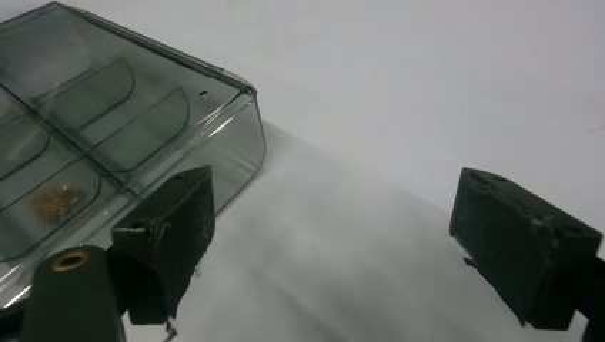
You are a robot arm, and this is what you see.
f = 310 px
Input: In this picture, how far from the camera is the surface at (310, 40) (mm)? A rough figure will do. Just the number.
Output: 246
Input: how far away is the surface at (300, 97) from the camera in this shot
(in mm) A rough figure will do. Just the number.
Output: 203
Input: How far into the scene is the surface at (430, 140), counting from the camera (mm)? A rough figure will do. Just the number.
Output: 172
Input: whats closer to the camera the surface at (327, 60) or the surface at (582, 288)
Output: surface at (582, 288)
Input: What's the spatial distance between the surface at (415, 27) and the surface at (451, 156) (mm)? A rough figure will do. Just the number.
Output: 136
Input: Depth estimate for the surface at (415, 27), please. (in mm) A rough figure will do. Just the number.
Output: 248
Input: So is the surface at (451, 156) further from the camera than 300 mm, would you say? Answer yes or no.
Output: No
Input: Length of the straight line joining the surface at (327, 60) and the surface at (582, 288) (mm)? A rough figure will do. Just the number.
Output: 198
